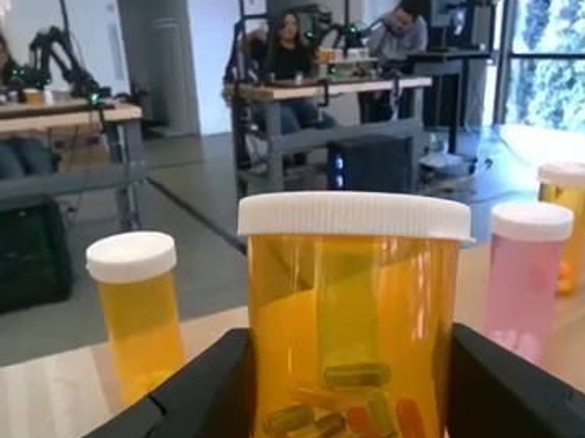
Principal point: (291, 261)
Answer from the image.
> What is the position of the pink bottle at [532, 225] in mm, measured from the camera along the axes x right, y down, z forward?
(78, -12, 172)
